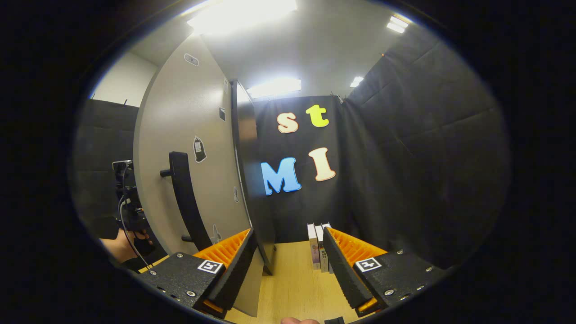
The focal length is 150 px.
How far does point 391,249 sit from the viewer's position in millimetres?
580

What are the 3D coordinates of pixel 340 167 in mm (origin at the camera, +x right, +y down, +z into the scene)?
(394, 18, 1045)

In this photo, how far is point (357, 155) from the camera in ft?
3.188

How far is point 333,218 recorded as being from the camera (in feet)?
3.111

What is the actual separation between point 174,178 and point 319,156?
1056mm

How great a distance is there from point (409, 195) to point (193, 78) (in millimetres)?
991

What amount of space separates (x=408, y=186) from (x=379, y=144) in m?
0.360

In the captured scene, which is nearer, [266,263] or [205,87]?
[205,87]

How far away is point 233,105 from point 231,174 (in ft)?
0.895

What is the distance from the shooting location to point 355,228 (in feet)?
2.920

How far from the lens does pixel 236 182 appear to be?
394mm

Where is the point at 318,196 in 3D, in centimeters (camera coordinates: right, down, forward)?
(21.6, 25.1, 99.1)

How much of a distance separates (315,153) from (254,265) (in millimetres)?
960

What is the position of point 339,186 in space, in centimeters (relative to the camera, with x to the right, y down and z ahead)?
(37.7, 17.1, 100.0)

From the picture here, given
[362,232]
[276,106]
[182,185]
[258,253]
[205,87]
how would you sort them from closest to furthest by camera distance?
[182,185]
[205,87]
[258,253]
[362,232]
[276,106]

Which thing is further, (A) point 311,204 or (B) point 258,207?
(A) point 311,204

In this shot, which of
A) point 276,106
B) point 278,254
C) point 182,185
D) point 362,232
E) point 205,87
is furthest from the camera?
point 276,106

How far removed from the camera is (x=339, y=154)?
108.3 centimetres

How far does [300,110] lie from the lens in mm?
1243

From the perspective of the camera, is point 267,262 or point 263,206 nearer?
point 267,262

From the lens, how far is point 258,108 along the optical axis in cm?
127.9

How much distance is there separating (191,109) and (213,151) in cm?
11.8

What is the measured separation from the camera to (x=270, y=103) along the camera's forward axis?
4.231 ft
